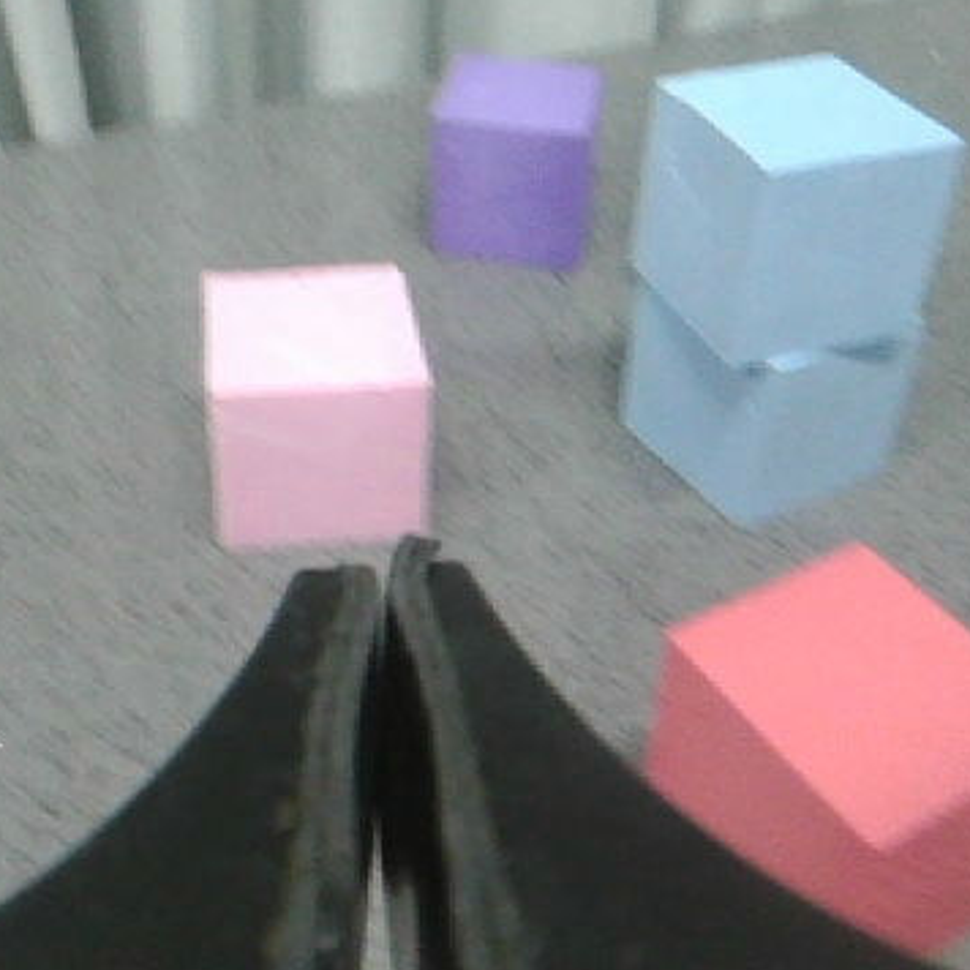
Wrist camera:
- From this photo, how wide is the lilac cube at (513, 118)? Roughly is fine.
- 6 cm
